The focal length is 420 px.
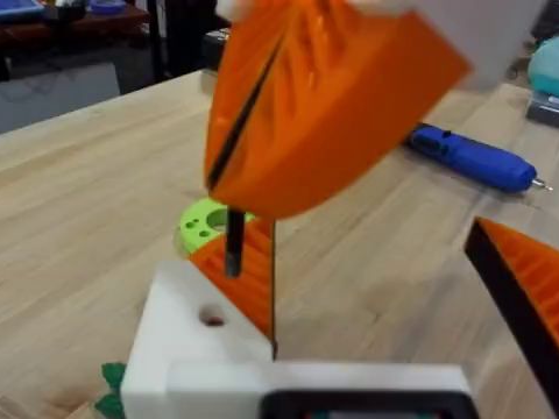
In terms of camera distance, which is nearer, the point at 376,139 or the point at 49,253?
the point at 376,139

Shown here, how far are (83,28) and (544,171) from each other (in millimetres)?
1367

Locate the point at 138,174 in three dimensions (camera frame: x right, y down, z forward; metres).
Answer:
(-0.171, -0.043, 0.509)

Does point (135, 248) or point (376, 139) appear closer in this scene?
point (376, 139)

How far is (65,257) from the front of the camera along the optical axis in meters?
0.391

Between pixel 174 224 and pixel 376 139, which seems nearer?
pixel 376 139

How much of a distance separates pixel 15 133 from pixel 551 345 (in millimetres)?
642

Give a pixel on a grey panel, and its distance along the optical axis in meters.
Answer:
(12, 103), 1.358 meters

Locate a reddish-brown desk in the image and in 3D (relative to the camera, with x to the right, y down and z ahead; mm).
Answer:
(19,29), at (-765, -528, 1234)

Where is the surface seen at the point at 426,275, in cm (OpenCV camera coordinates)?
(14.2, 6.3, 41.1)

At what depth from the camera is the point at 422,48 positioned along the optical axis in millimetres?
82

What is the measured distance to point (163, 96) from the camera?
0.694m

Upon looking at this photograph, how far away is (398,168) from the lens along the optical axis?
567mm

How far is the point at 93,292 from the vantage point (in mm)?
361

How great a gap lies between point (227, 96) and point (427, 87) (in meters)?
0.072

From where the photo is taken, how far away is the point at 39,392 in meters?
0.287

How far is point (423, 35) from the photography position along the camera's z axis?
0.265 feet

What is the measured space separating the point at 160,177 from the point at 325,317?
26.9cm

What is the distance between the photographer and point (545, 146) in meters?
0.655
